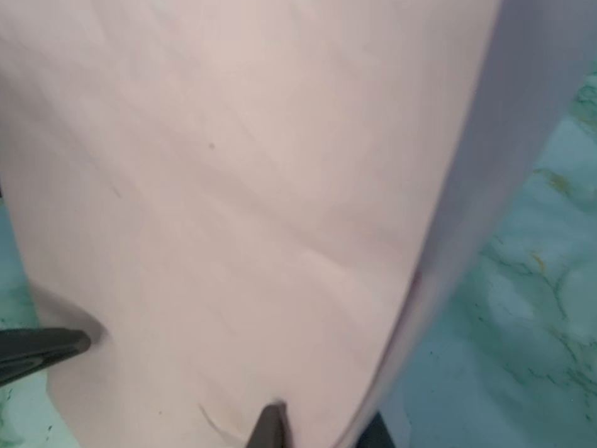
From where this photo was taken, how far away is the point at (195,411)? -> 12.3 centimeters from the camera.
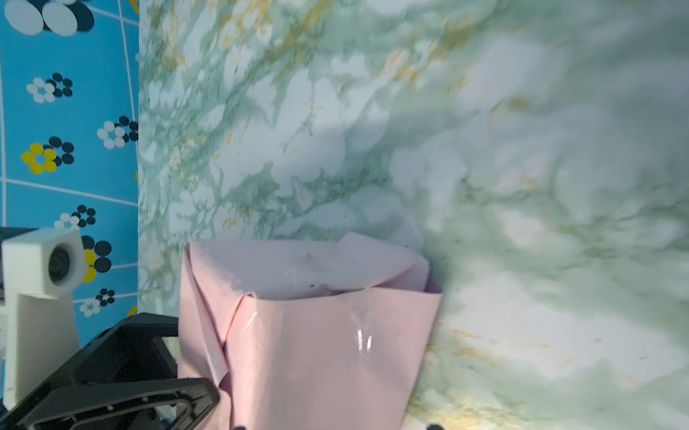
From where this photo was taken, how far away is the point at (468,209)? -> 22.3 centimeters from the camera.
